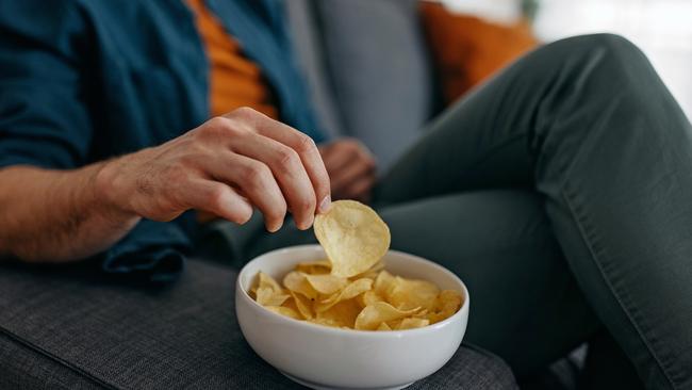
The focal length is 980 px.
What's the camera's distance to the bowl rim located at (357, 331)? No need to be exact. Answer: approximately 65 cm
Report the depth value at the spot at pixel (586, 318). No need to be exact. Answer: approximately 91 cm
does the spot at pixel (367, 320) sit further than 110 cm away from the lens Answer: no
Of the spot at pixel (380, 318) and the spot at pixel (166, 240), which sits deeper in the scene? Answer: the spot at pixel (166, 240)
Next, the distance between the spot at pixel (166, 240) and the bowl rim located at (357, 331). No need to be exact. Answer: approximately 32 cm
